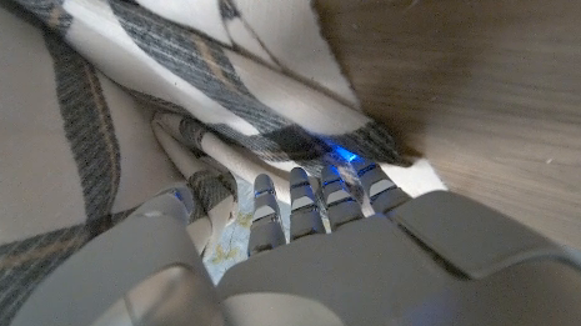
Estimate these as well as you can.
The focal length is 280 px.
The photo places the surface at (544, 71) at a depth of eighty millimetres.
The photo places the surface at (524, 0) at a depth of sixty-eight millimetres.
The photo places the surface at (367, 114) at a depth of one hundred thirty-four millimetres.
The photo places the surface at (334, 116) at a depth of one hundred thirty millimetres.
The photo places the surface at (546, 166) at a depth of one hundred ten millimetres.
